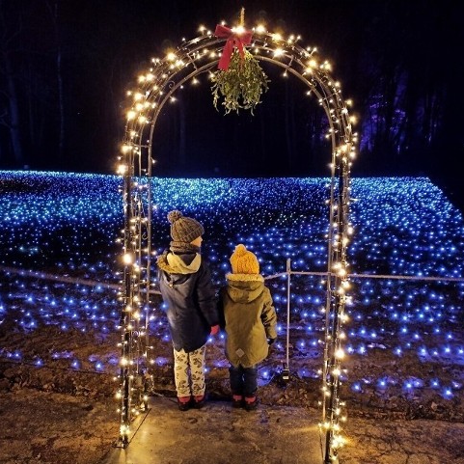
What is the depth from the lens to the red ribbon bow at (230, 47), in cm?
348.8
